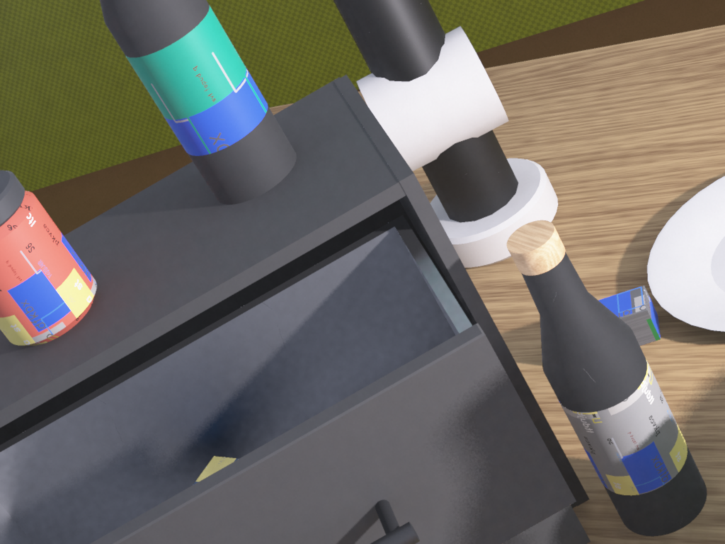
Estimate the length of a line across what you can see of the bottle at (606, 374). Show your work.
Physical size ≈ 5.9 cm
Edges: (557, 399), (644, 356)
Size in the image = √((644 - 557)² + (399 - 356)²) = 97 px
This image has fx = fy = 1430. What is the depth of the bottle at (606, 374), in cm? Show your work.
Distance = focal length × physical size / size in the image = 1430 × 5.9 / 97 = 87.0 cm
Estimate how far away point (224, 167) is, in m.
0.896
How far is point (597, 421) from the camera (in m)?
0.872
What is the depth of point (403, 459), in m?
0.725
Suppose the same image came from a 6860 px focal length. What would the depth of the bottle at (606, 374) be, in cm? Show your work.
Distance = focal length × physical size / size in the image = 6860 × 5.9 / 97 = 417.3 cm
